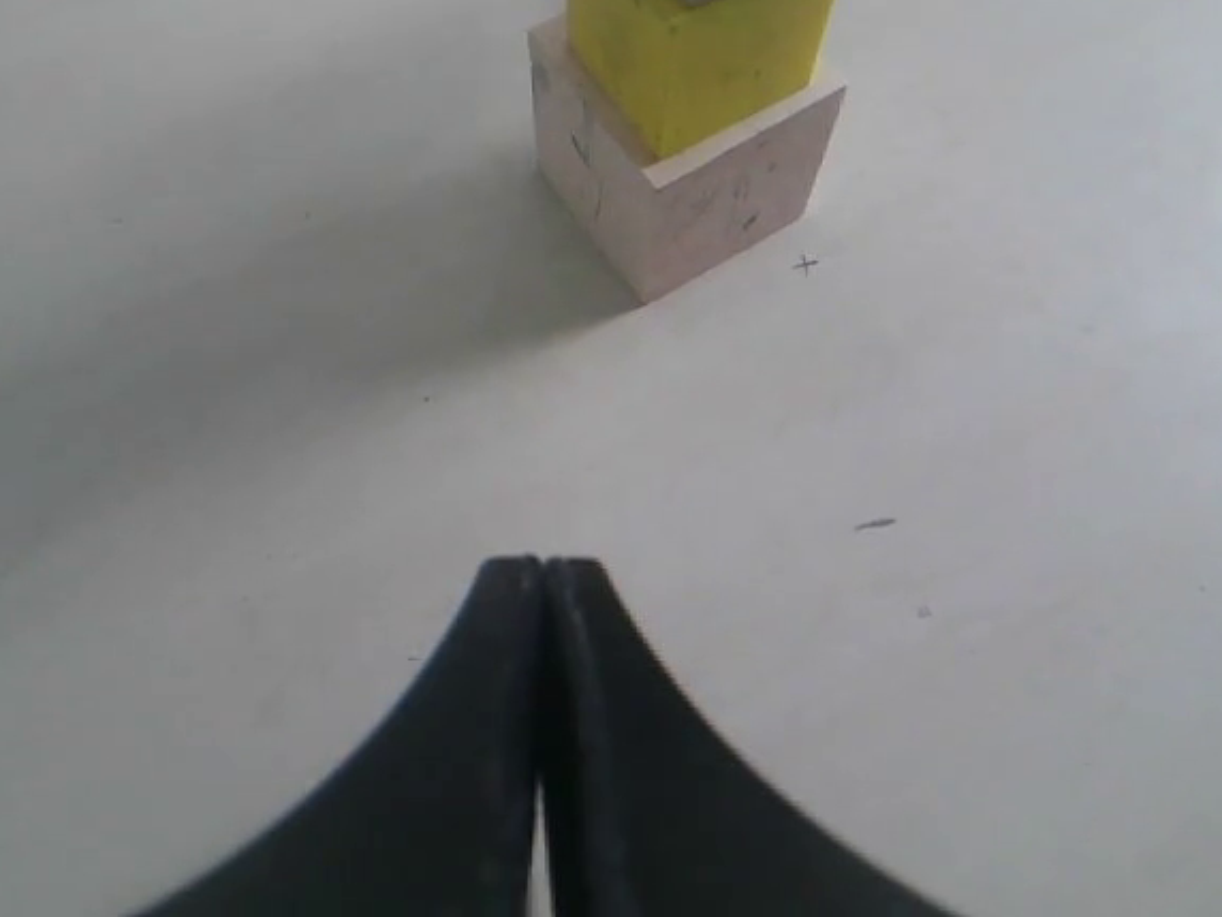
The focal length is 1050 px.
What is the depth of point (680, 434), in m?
0.38
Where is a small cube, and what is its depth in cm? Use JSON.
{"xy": [665, 221], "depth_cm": 36.0}
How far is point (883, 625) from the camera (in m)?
0.35
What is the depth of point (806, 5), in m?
0.31
